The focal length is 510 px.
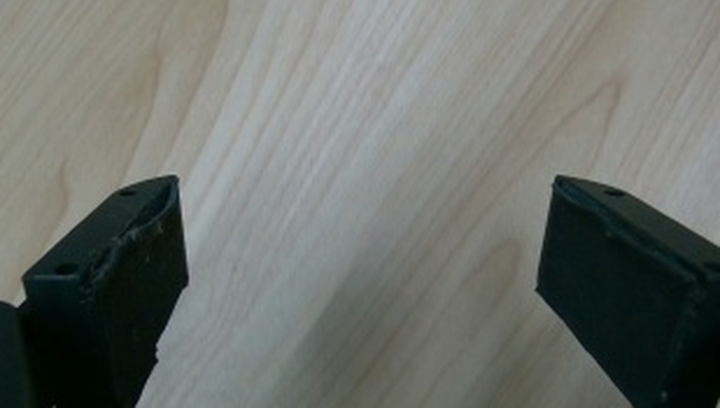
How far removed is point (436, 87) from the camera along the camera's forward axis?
5.60 inches

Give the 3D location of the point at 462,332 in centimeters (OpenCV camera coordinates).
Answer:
(2.4, 3.0, 12.1)

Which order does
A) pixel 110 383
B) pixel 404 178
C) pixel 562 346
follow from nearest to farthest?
1. pixel 110 383
2. pixel 562 346
3. pixel 404 178

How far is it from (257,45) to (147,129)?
4.4 centimetres

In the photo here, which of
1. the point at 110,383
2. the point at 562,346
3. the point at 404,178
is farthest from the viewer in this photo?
the point at 404,178

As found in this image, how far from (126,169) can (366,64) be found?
0.081 m

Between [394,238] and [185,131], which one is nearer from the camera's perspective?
[394,238]

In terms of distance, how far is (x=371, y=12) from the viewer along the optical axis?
0.154 m

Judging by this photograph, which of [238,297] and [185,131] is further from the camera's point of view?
[185,131]

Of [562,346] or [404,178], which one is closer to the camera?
[562,346]

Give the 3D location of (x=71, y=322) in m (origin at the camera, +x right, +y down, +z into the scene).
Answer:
(-0.040, 0.016, 0.067)

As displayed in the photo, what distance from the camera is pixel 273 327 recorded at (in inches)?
5.11

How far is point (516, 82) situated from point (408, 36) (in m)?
0.034

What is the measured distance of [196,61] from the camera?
162mm

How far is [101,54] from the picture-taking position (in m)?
0.172

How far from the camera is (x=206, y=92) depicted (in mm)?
158

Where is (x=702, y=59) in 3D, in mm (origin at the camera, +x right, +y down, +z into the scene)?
(84, -35, 130)

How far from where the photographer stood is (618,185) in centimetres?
12.5

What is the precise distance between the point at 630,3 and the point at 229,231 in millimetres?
124

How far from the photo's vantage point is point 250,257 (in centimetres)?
13.7

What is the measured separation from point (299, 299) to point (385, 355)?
0.026 meters

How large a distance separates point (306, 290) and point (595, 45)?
0.099 m

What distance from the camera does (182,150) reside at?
153 millimetres
